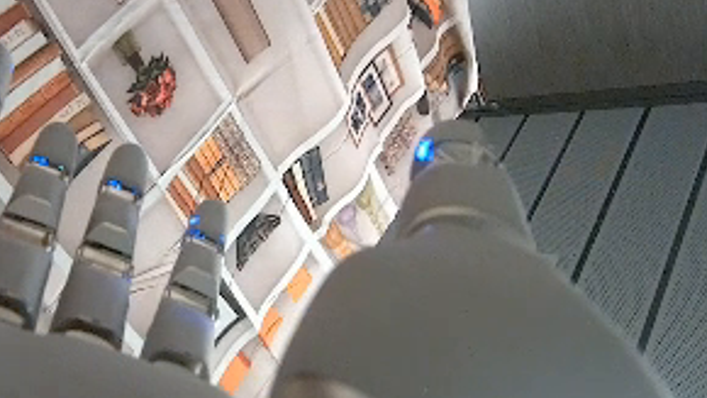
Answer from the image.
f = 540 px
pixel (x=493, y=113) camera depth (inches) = 102.0
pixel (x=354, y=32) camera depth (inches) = 41.2
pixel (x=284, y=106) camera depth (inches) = 36.2
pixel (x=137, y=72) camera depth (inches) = 27.5
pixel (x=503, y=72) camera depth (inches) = 96.6
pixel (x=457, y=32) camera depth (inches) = 52.1
